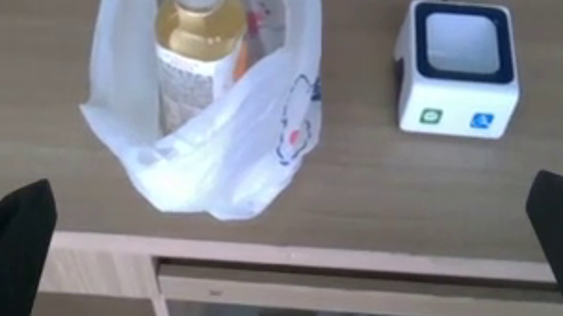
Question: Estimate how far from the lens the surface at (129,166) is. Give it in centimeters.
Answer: approx. 40.7 centimetres

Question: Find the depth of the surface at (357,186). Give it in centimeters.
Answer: approx. 54.0 centimetres

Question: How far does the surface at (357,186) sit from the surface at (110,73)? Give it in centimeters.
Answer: approx. 22.5 centimetres

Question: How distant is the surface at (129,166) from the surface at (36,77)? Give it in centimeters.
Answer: approx. 24.9 centimetres

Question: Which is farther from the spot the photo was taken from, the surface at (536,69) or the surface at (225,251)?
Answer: the surface at (536,69)

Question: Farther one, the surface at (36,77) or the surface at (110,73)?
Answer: the surface at (36,77)

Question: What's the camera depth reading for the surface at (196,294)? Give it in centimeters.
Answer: approx. 60.6 centimetres

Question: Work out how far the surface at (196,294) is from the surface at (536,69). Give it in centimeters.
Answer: approx. 40.8 centimetres

